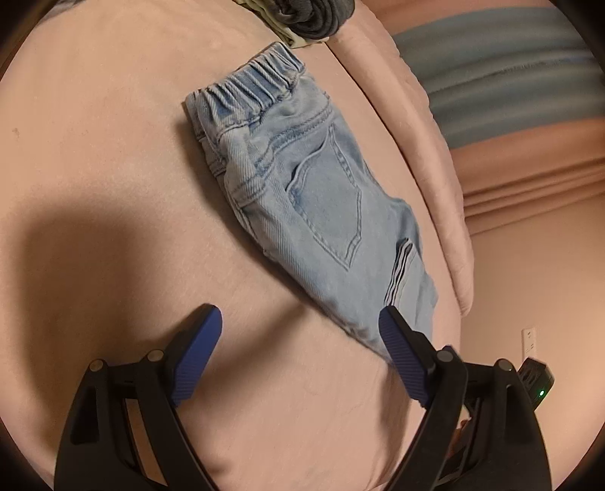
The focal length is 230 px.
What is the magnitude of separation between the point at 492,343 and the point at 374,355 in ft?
4.082

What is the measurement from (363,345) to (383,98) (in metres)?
0.444

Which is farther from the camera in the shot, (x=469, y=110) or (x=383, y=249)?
(x=469, y=110)

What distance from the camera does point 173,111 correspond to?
0.341 feet

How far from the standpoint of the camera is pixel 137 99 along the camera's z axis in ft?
0.284

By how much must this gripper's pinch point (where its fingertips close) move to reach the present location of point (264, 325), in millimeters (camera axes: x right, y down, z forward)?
(-22, 12, 3)

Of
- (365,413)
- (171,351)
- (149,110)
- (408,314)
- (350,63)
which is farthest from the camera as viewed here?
(350,63)

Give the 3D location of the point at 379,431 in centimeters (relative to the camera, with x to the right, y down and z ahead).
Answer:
(9.6, 22.9, 21.1)

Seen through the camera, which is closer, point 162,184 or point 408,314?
point 162,184

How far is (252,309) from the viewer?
0.425ft

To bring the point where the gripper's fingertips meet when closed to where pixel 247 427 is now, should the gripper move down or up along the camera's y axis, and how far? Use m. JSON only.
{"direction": "down", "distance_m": 0.072}

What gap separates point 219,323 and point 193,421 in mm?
57

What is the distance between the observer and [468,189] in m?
1.172

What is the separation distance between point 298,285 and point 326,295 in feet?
0.070

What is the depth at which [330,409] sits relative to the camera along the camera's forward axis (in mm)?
161

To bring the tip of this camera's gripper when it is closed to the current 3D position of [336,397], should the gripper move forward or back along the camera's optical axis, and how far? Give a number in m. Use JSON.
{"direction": "forward", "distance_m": 0.039}

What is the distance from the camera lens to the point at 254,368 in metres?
0.122

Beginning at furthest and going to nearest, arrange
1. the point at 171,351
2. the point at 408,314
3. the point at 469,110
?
the point at 469,110 → the point at 408,314 → the point at 171,351

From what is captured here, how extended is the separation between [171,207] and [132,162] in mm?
33

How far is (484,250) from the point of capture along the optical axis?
125.9 cm

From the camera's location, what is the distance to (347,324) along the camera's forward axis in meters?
0.179

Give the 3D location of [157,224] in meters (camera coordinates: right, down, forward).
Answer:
(-0.069, -0.011, 0.096)

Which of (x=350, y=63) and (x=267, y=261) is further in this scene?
(x=350, y=63)

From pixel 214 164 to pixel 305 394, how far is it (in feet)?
0.538

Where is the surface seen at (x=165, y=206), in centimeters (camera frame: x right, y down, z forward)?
(-6.7, -2.0, 10.0)

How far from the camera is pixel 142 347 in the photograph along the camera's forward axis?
0.257 ft

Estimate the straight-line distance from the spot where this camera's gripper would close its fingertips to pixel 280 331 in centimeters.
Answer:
2.5
